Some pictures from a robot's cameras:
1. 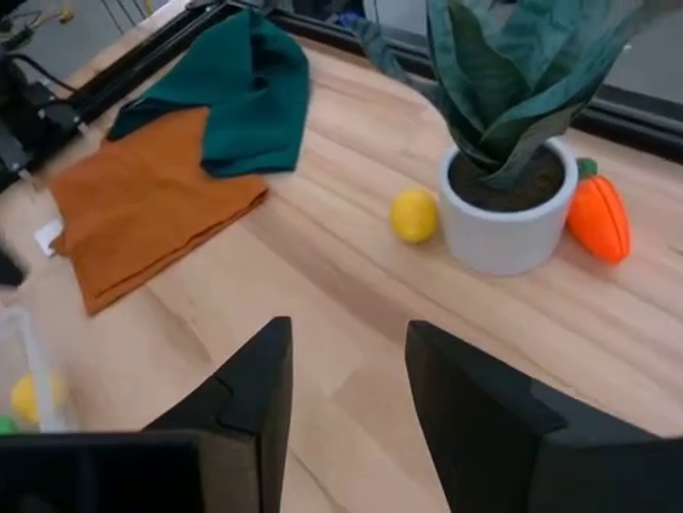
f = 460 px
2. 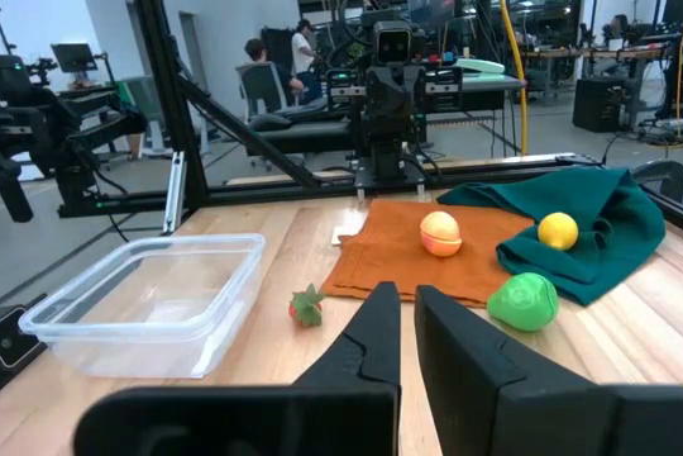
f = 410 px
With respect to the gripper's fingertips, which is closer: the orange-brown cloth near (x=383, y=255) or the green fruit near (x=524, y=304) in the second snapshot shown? green fruit
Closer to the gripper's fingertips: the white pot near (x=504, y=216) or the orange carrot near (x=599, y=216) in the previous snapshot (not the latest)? white pot
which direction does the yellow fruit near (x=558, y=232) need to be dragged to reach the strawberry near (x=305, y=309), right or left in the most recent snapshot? left
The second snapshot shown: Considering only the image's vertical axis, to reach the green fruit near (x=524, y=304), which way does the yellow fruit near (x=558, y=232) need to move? down
